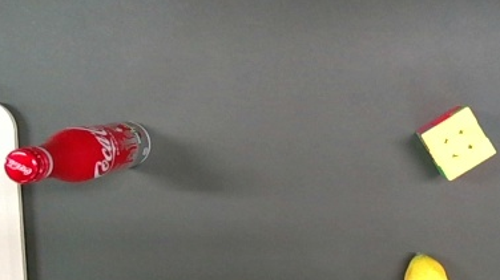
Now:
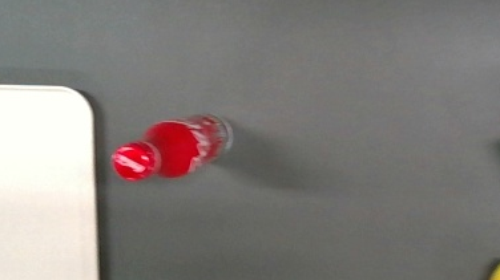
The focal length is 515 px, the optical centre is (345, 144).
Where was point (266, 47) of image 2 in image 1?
[180, 56]
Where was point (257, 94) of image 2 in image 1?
[173, 102]
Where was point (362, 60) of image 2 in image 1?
[272, 65]
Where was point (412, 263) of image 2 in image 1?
[330, 260]
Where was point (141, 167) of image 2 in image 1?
[30, 171]
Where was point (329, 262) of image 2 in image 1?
[249, 261]
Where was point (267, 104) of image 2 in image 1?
[183, 110]
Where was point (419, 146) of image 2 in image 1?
[330, 146]
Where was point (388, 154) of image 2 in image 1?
[301, 155]
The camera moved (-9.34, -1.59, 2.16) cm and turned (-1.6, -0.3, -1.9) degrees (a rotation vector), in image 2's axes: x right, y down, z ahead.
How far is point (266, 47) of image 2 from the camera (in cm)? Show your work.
Same point in image 1: (180, 56)
Lens distortion: small
With the camera's turn undone = (180, 56) rotated by (1.6, 0.3, 1.9) degrees = (185, 36)
Disparity in x = 185 - 266 = -81 px
Pixels from centre = 185 - 345 = -160 px
Depth = (focal length * move right - pixels from centre * move ahead) / disparity = (515 * (-9.34) - (-160) * 2.16) / (-81) = (-4810.1 - (-345.6)) / (-81) = -4464.5 / (-81) = 55.1 cm
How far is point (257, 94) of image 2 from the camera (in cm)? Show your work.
Same point in image 1: (173, 102)
Lens distortion: small
With the camera's turn undone = (173, 102) rotated by (1.6, 0.3, 1.9) degrees = (177, 82)
Disparity in x = 177 - 257 = -80 px
Pixels from centre = 177 - 345 = -168 px
Depth = (focal length * move right - pixels from centre * move ahead) / disparity = (515 * (-9.34) - (-168) * 2.16) / (-80) = (-4810.1 - (-362.88)) / (-80) = -4447.22 / (-80) = 55.6 cm
